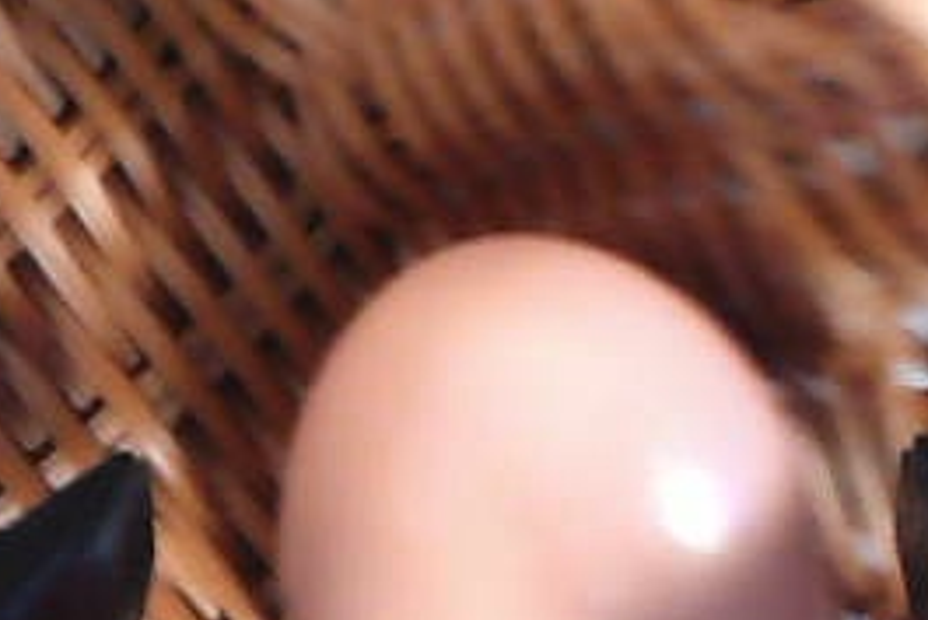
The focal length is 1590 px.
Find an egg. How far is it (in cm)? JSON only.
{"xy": [555, 576], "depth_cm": 11.5}
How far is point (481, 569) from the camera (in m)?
0.116
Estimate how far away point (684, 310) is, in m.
0.124
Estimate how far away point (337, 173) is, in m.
0.146
